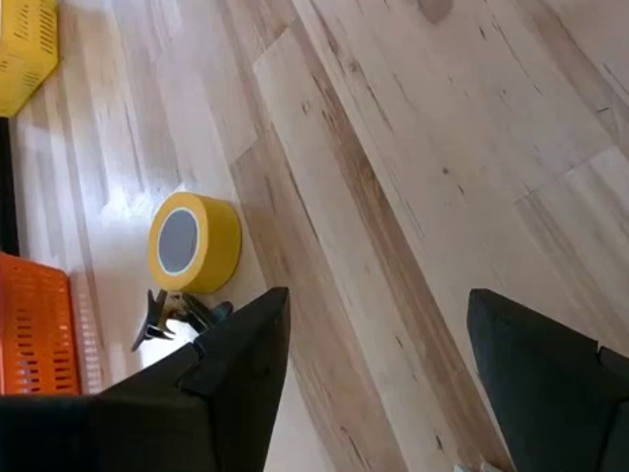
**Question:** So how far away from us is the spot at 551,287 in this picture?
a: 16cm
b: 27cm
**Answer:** a

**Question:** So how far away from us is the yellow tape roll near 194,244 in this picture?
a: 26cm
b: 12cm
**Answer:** a

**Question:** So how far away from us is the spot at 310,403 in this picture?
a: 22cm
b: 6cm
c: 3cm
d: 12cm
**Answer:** a

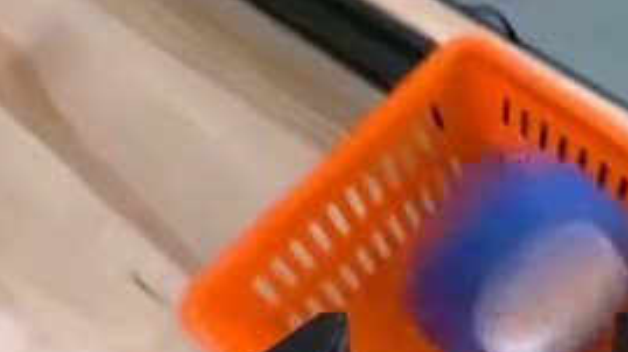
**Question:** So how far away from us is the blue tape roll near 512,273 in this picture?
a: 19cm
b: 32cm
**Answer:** a

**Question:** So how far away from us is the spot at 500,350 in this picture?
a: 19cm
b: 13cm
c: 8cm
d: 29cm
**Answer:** a

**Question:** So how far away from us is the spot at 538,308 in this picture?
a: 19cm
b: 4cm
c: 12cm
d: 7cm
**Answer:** a

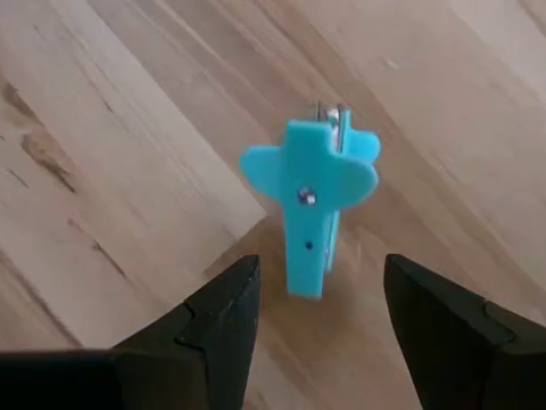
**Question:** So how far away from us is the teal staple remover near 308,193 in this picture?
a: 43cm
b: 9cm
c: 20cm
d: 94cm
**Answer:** b

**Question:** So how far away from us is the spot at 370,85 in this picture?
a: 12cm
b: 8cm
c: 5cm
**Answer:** a

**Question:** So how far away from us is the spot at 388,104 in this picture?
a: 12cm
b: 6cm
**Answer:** a

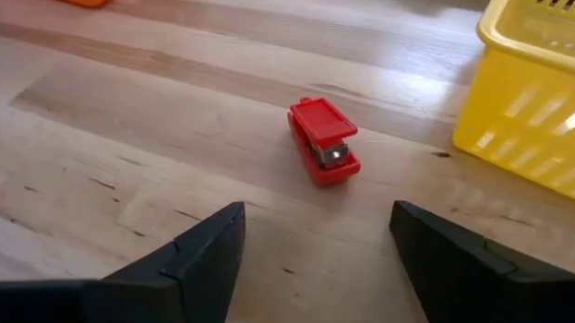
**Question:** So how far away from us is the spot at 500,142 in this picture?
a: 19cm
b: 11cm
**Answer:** b

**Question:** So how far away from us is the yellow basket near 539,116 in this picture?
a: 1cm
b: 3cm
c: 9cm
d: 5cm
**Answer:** c

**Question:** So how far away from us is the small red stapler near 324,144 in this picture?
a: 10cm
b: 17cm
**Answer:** a

